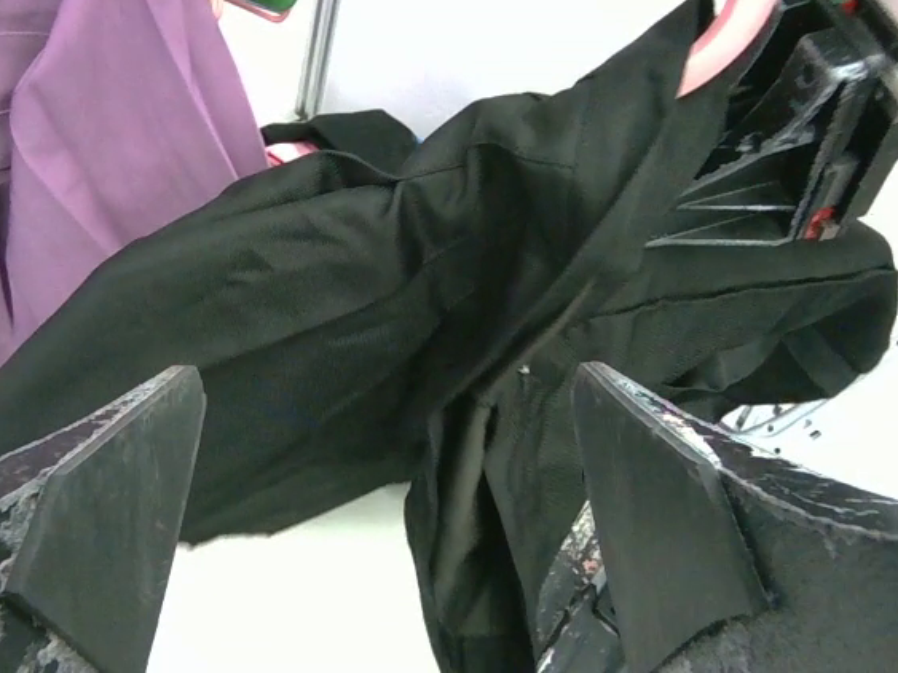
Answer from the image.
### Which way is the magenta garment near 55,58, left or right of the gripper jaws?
I'd say left.

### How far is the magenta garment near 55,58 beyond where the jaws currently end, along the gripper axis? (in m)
It's 0.246 meters.

